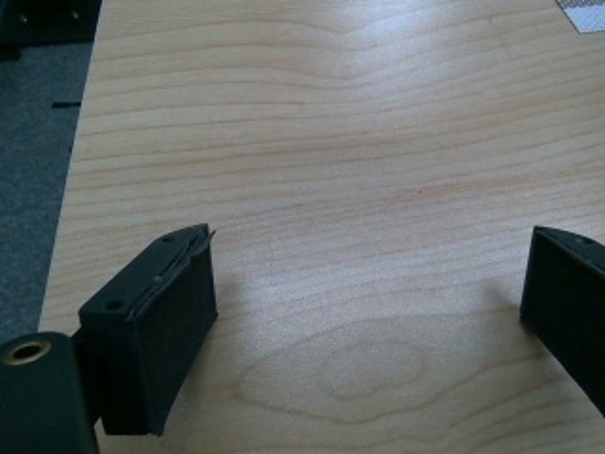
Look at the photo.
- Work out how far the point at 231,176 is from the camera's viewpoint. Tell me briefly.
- 0.124m.
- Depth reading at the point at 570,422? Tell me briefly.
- 0.087m, roughly.
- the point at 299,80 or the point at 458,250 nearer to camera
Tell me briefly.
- The point at 458,250 sits closer.
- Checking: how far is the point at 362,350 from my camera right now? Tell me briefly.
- About 0.098m.
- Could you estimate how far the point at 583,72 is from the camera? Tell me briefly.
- That's 0.136m.
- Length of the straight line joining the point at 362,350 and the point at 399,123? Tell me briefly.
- Close to 0.073m.
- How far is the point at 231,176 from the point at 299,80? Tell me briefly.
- Approximately 0.044m.
